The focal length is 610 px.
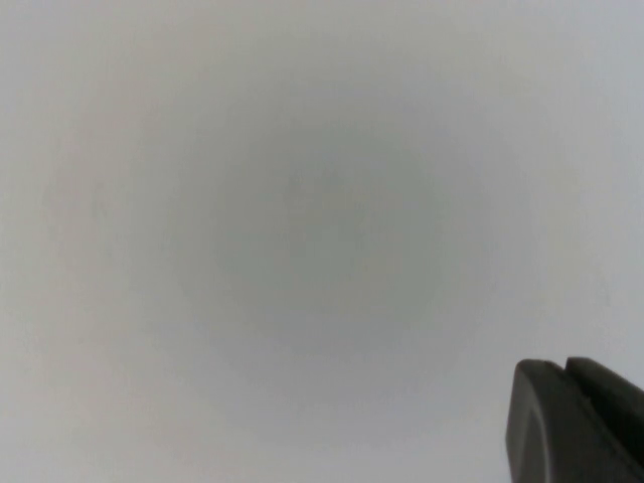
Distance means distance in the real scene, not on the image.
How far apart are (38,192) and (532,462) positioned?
31.5 centimetres

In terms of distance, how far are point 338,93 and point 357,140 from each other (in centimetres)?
2.9

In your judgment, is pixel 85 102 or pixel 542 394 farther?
pixel 85 102

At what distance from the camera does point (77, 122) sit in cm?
34.1

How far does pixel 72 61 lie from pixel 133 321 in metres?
0.147

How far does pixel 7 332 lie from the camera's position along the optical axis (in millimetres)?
345

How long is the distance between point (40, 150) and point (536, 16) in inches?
11.41

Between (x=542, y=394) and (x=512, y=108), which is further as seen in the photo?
(x=512, y=108)

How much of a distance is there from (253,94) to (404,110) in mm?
87

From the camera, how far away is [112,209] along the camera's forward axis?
1.136 ft

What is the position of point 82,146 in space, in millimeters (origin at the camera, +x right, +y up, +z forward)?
(-135, 56, 342)

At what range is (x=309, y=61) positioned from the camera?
0.348 meters

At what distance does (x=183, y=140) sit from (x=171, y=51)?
0.049 meters

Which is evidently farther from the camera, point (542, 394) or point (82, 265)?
point (82, 265)

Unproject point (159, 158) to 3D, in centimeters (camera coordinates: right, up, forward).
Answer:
(-9.3, 5.1, 34.6)

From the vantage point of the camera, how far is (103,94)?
0.341m

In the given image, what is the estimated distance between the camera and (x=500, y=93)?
35.7cm

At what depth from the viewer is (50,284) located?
346mm

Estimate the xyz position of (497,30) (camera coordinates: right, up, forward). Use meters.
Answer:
(0.099, 0.125, 0.355)

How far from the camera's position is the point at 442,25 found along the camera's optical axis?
13.85 inches

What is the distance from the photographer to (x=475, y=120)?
35.8 cm
